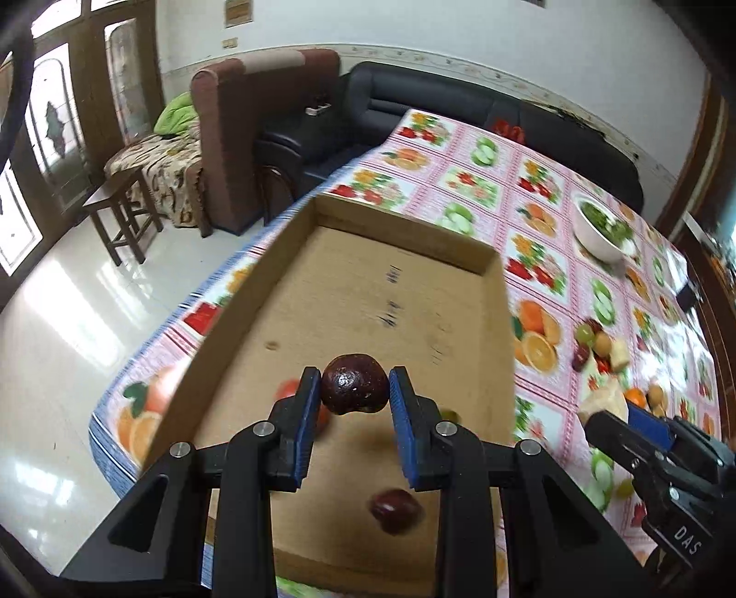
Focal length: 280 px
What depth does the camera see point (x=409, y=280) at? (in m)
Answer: Around 0.267 meters
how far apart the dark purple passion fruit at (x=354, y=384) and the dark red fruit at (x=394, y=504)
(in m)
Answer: Around 0.085 meters
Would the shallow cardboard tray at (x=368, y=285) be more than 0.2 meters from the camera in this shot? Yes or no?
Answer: Yes
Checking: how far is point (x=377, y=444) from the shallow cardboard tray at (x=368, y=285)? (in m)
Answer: Around 0.139 meters
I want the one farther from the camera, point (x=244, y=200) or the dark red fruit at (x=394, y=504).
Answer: Point (x=244, y=200)
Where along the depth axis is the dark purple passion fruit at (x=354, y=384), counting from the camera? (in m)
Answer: Around 0.113 meters
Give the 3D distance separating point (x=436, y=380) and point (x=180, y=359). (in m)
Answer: Around 0.204 meters
